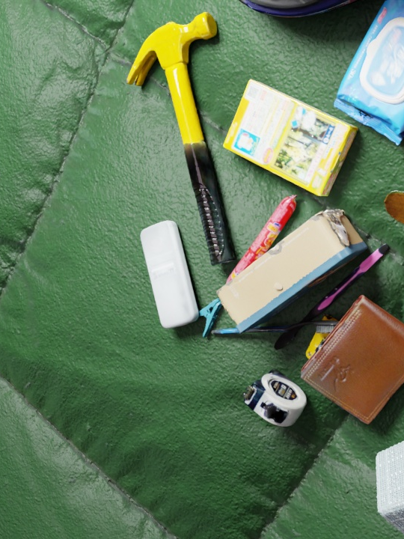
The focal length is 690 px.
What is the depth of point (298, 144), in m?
0.783
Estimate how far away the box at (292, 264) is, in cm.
79.0
